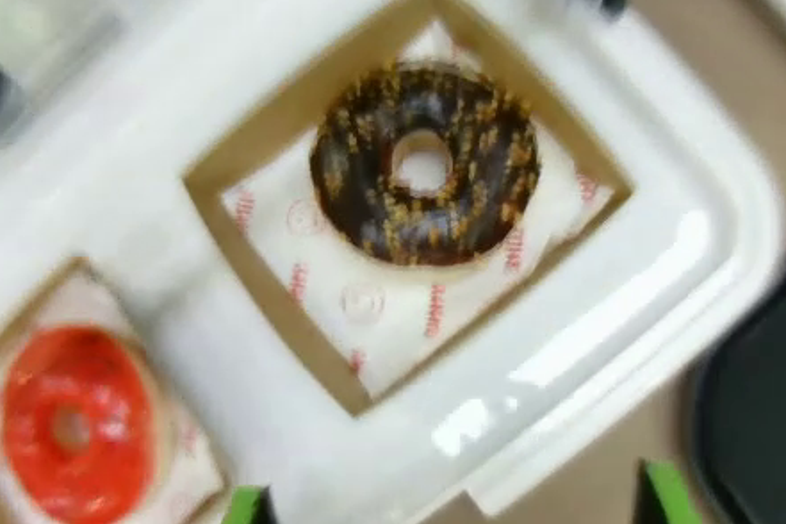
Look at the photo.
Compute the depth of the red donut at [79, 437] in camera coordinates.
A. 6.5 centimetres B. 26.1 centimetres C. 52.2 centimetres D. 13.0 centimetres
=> B
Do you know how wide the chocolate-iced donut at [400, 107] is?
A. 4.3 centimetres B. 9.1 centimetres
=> B
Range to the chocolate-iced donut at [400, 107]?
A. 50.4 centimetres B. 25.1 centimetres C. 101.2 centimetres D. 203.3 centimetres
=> B
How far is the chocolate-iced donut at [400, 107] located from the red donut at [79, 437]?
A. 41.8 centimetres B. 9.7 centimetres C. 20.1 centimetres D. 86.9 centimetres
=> C
